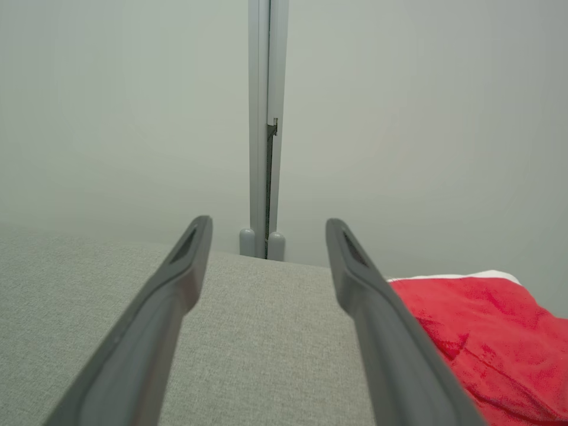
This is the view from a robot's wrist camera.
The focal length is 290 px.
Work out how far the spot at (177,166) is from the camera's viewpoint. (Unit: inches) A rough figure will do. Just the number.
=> 26
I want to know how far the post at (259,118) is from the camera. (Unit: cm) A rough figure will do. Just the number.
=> 58
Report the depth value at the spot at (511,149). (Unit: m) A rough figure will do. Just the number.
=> 0.52
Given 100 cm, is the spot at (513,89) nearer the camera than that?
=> yep
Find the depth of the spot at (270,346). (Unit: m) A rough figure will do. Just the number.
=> 0.27
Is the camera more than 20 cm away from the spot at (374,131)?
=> yep
